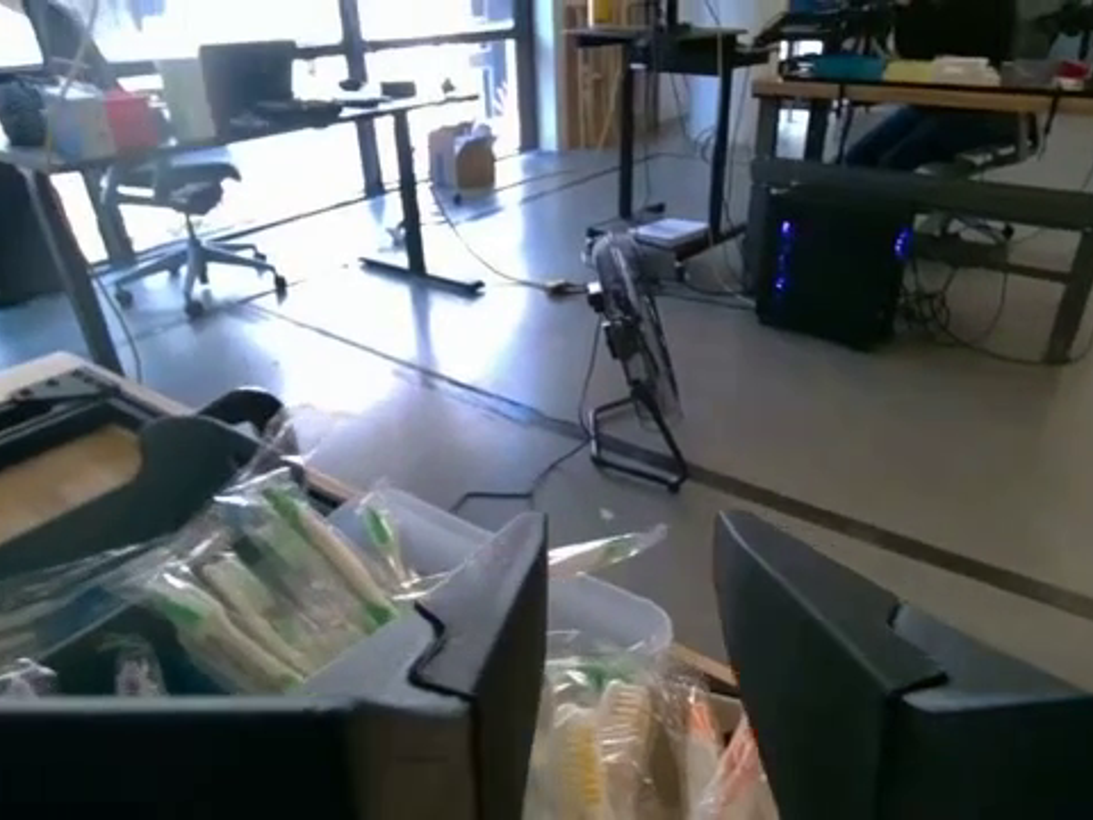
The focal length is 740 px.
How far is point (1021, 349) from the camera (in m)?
2.620
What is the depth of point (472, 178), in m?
4.696
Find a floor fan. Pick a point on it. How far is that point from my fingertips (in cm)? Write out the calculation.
Where the fingertips would meet: at (644, 538), depth ≈ 10.9 cm
Floor fan: at (620, 294), depth ≈ 189.6 cm
Forward = object depth − fingertip depth = 189.6 − 10.9 = 178.7 cm
Right of the fingertips ≈ 11.3 cm
Down from the fingertips ≈ -31.8 cm
Total distance = √(forward² + right² + down²) = √(178.7² + 11.3² + (-31.8)²) = 181.9 cm
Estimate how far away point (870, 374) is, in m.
2.502
